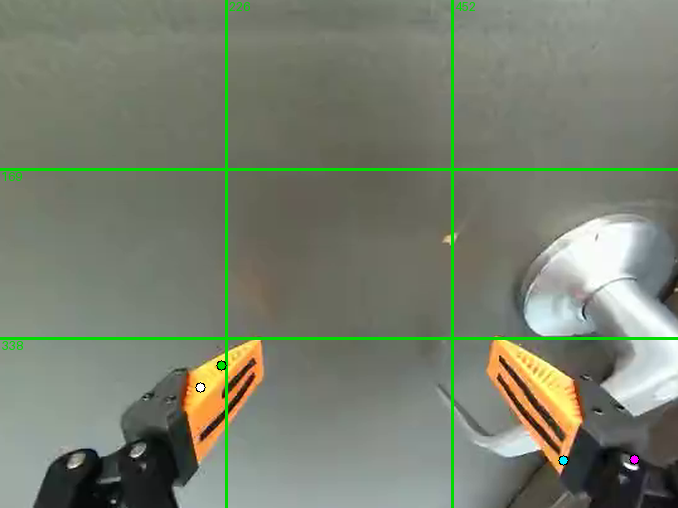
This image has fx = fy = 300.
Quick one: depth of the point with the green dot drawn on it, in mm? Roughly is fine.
Roughly 149 mm.

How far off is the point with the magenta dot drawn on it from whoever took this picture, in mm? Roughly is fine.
Roughly 86 mm.

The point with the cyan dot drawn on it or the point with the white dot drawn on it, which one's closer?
The point with the cyan dot drawn on it.

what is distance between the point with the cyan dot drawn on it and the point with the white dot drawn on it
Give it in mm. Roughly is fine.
Roughly 151 mm.

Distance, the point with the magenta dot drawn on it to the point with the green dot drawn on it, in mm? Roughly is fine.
Roughly 172 mm.

